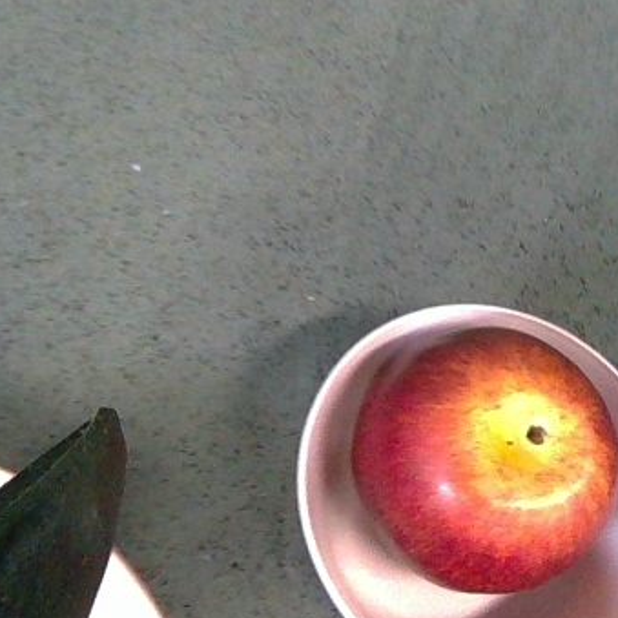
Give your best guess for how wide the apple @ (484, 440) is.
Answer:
72 mm
